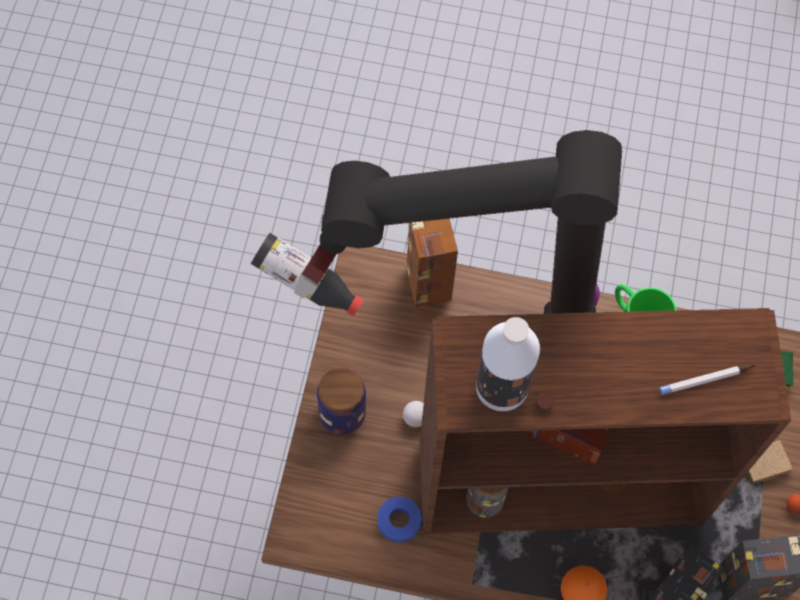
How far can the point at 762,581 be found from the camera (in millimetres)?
2093

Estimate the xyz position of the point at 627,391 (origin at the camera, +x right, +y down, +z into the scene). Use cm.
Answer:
(29.0, 11.7, 181.0)

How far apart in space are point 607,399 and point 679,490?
54.7cm

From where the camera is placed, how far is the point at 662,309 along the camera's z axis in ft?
7.778

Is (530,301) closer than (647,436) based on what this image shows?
No

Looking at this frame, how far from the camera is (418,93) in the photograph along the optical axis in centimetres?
356.4

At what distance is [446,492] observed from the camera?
7.470 feet

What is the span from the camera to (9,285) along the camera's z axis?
10.929 feet

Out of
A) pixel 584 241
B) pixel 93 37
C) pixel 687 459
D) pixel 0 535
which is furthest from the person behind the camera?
pixel 93 37

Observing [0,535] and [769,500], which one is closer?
[769,500]

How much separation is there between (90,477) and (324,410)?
109.2 centimetres

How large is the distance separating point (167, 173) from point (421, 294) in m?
1.276

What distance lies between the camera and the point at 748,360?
183.0 centimetres

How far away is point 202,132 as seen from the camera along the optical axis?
11.505 feet

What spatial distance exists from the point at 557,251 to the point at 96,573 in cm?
157.1

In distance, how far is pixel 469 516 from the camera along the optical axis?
7.421ft

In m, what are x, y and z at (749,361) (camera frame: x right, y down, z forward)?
(0.450, 0.079, 1.830)
